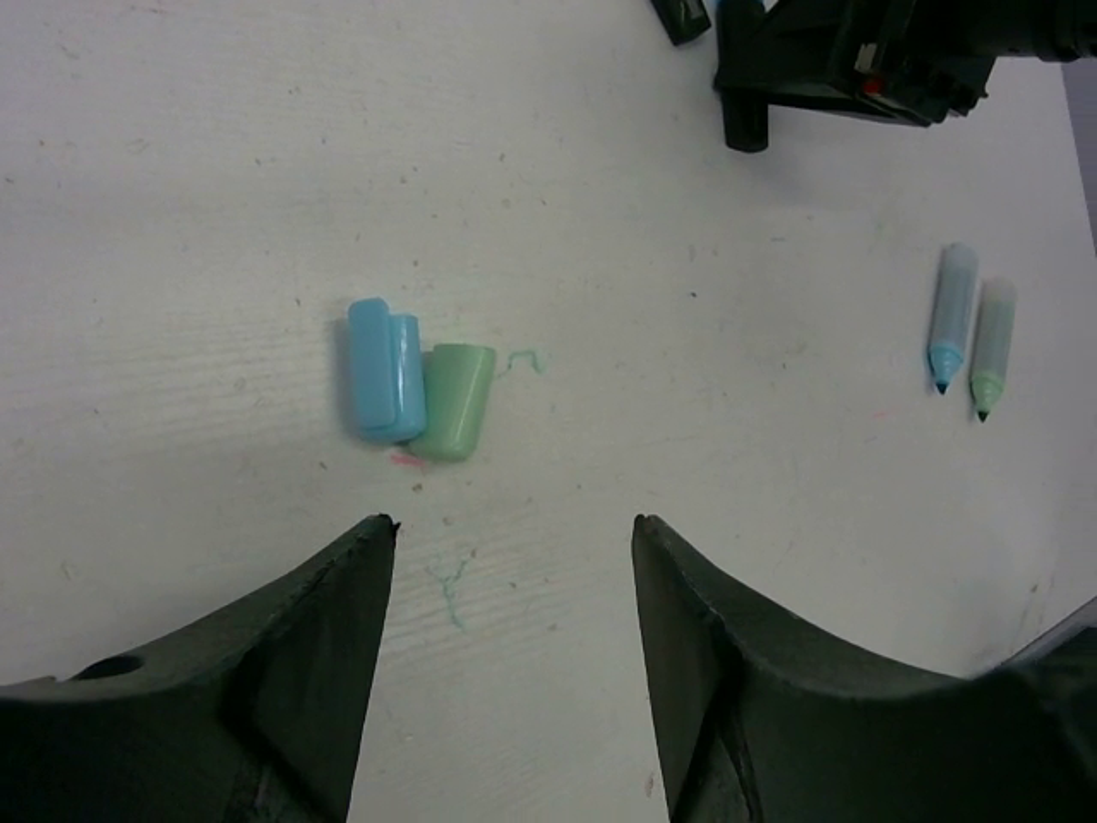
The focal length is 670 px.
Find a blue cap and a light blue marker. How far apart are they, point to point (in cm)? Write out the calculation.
Blue cap: at (386, 359), depth ~ 21.0 cm
Light blue marker: at (957, 261), depth ~ 42.0 cm
Difference in the image plane ~ 31.7 cm
Depth difference = 42.0 - 21.0 = 21.0 cm
Straight-line distance = sqrt(difference in the image plane**2 + depth difference**2) = sqrt(31.7**2 + 21.0**2) = 38.0 cm
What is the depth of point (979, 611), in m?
0.41
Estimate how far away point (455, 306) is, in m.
0.25
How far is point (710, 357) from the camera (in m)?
0.31
